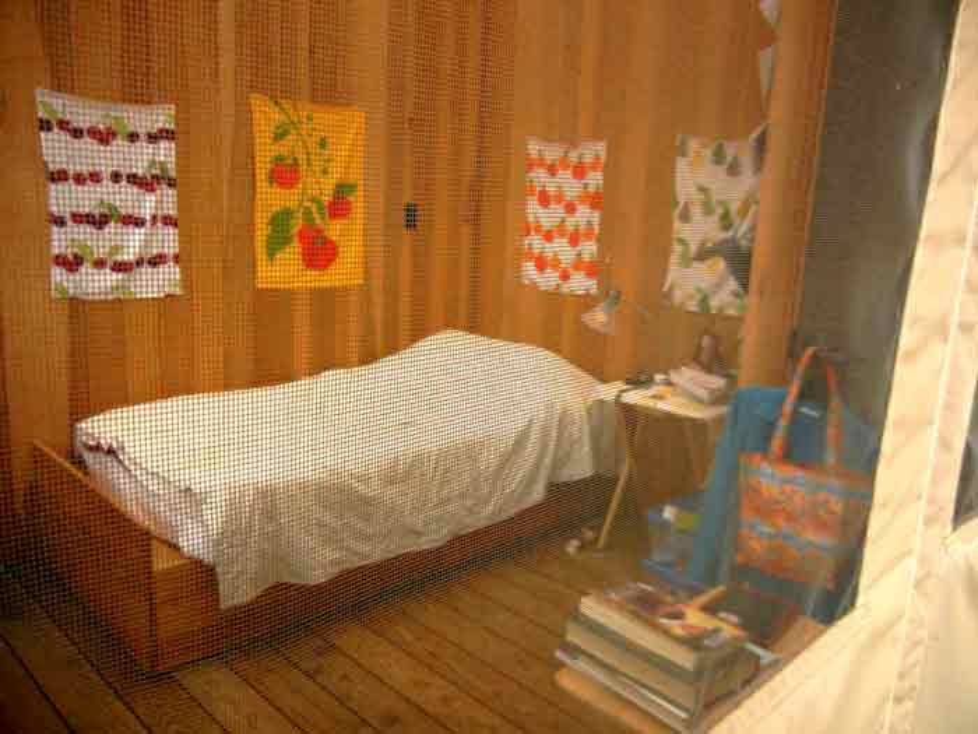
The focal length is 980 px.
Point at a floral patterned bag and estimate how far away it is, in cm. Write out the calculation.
Pixel: (804, 502)
Opposite edges: (798, 580), (812, 348)
Apparent size = √((812 - 798)² + (580 - 348)²) = 232 px
Actual size ≈ 50.1 cm
Distance = focal length · actual size / apparent size = 980 · 50.1 / 232 = 211.6 cm
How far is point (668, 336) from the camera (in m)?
1.85
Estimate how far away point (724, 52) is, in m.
1.81
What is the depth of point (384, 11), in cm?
139.4
